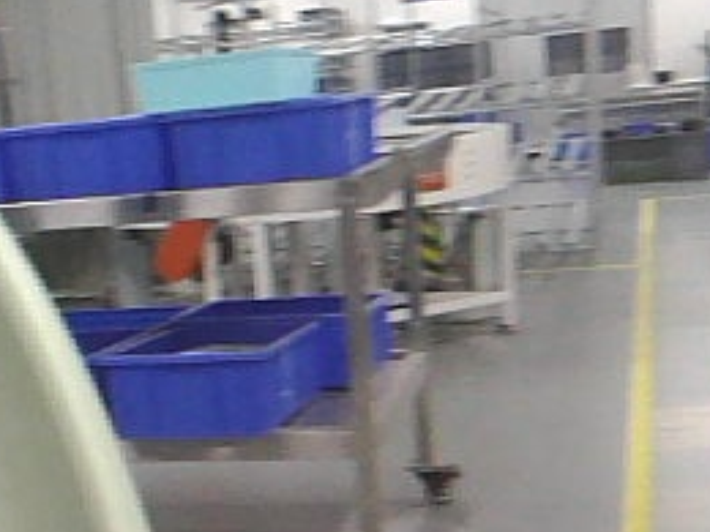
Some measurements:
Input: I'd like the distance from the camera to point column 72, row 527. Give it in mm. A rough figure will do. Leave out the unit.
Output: 132
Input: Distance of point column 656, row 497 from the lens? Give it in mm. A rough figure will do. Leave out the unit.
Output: 3229
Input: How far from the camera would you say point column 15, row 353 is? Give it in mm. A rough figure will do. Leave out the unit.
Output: 135
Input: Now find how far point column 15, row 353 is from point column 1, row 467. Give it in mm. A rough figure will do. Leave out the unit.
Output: 13
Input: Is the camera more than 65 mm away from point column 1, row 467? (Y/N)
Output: Y
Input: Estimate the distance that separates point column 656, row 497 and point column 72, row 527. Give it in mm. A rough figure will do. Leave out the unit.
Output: 3220
